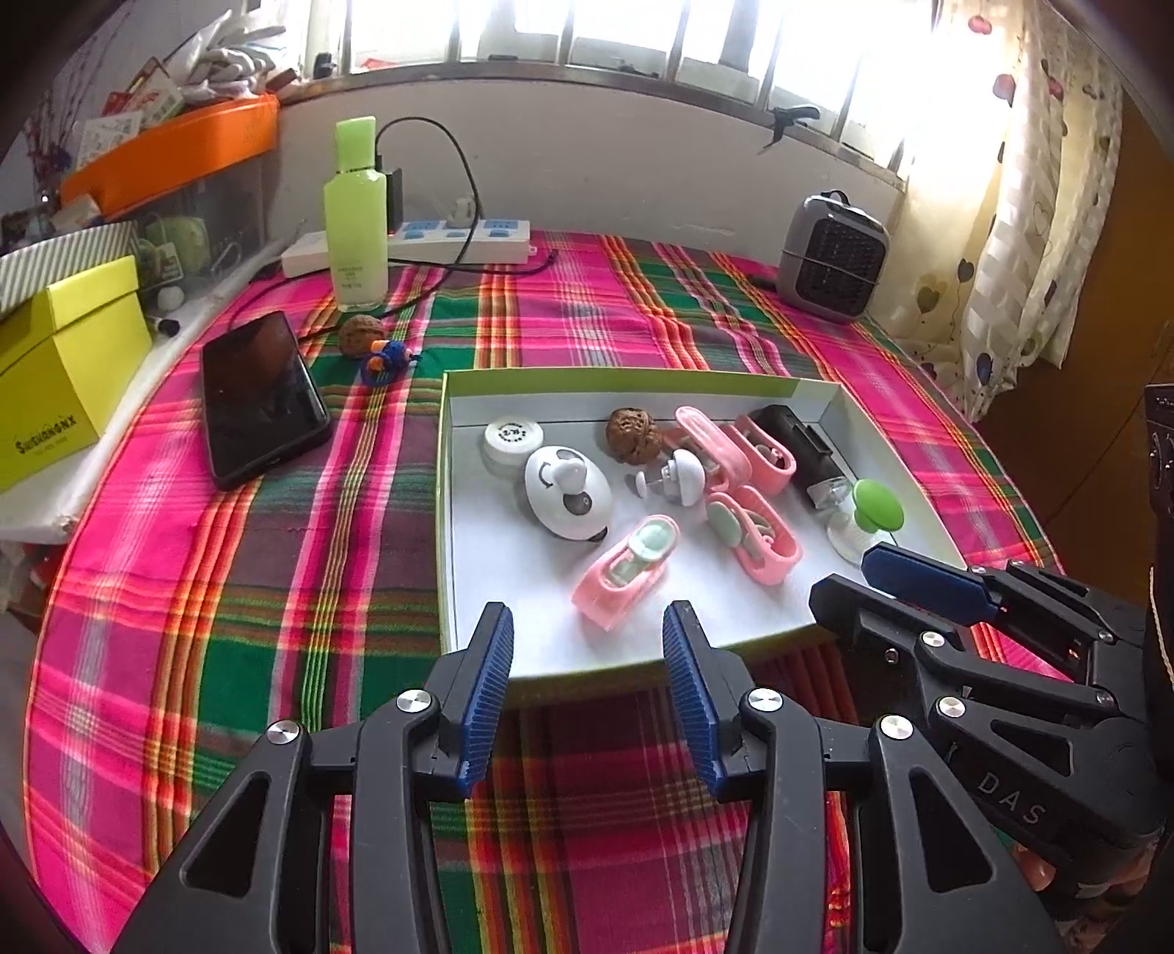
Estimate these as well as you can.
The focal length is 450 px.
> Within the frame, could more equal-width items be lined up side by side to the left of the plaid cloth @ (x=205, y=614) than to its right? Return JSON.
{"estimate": "no"}
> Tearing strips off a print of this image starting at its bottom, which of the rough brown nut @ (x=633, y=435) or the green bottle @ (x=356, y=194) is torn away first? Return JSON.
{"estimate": "the rough brown nut"}
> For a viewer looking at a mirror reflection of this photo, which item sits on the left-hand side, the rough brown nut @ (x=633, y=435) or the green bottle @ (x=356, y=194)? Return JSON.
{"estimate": "the rough brown nut"}
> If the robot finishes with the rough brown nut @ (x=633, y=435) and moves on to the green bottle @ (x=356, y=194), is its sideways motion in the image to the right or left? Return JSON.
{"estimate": "left"}
